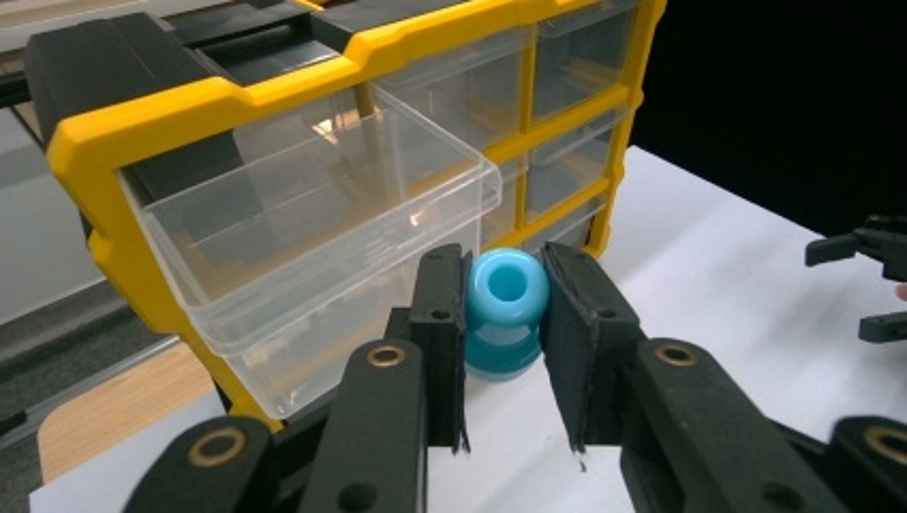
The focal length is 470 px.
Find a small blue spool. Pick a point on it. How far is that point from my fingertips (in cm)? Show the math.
Where the fingertips would meet: at (493, 287), depth ≈ 11.4 cm
Small blue spool: at (508, 278), depth ≈ 10.1 cm
Ahead = object depth - fingertip depth = 10.1 - 11.4 = -1.3 cm
Right of the fingertips ≈ 0.2 cm
Down from the fingertips ≈ -0.3 cm
Straight-line distance = sqrt(ahead^2 + right^2 + down^2) = sqrt((-1.3)^2 + 0.2^2 + (-0.3)^2) = 1.3 cm
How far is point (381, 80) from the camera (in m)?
0.234
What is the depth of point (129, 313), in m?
1.337
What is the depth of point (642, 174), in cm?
66.0
